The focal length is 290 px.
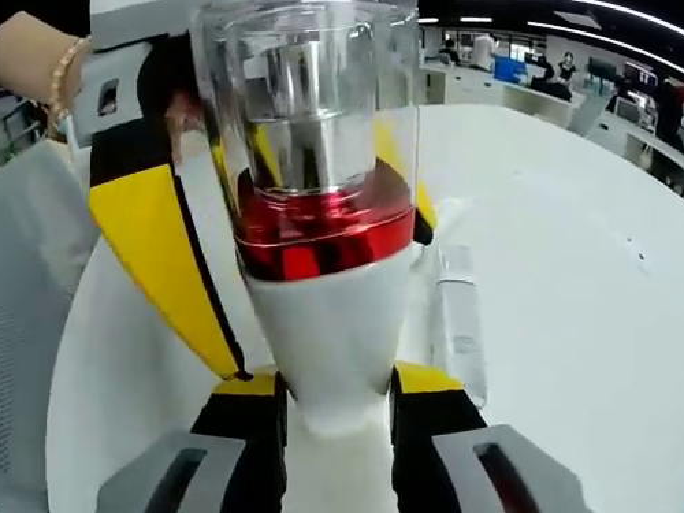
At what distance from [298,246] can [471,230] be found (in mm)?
250

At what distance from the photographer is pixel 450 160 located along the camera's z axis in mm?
405

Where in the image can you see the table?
(616, 349)

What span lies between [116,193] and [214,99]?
4.2cm

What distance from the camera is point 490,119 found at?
661 millimetres

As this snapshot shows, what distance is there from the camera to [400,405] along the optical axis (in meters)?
0.079

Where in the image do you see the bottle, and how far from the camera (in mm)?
[329, 281], 58 mm

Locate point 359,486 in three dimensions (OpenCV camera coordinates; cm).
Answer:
(0.9, 11.3, 10.8)

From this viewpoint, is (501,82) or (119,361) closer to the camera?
(119,361)

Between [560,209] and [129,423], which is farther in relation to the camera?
[560,209]

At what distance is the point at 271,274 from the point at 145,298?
0.222m

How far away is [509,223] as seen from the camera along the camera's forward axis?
0.886 ft

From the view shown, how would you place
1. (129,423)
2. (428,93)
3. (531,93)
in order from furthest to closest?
(428,93)
(531,93)
(129,423)

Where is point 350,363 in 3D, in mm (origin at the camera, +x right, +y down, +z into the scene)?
(3, 30, 78)

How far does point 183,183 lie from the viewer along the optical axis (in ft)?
1.304

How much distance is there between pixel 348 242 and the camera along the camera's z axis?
5.5 centimetres

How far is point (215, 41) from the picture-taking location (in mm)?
37

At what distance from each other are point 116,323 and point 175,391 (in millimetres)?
98

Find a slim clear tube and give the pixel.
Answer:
(458, 322)

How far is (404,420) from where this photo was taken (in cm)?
7.2
